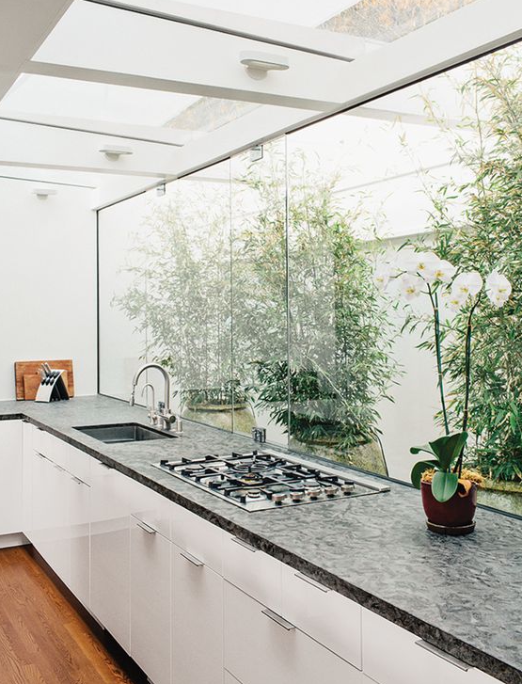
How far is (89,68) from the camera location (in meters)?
2.44

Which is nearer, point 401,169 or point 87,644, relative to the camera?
point 401,169

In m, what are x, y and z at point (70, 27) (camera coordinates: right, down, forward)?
(-0.61, -1.01, 2.40)

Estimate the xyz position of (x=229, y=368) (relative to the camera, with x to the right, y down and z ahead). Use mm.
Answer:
(-166, 137, 3865)

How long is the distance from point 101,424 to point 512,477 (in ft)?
8.33

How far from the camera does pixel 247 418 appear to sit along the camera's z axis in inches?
146

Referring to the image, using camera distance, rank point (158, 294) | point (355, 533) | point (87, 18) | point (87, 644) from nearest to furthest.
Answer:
1. point (355, 533)
2. point (87, 18)
3. point (87, 644)
4. point (158, 294)

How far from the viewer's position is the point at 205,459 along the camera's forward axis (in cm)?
301

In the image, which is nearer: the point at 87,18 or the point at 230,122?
the point at 87,18

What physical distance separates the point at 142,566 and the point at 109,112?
213 centimetres

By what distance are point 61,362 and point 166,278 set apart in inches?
56.3

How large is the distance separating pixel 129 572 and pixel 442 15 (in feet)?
7.69

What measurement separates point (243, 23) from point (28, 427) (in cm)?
292

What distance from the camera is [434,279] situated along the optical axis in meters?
2.16

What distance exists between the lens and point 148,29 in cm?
251

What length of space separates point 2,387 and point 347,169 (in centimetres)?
331

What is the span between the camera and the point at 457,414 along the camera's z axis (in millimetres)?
2397

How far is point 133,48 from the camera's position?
8.21 ft

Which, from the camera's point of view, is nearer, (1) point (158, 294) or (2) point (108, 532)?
(2) point (108, 532)

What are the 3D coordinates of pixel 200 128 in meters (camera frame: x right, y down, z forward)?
(-0.32, -1.12, 3.90)

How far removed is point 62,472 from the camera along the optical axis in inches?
153

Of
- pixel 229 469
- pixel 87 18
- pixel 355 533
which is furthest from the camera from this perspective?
pixel 229 469

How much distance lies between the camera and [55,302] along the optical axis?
5456 mm
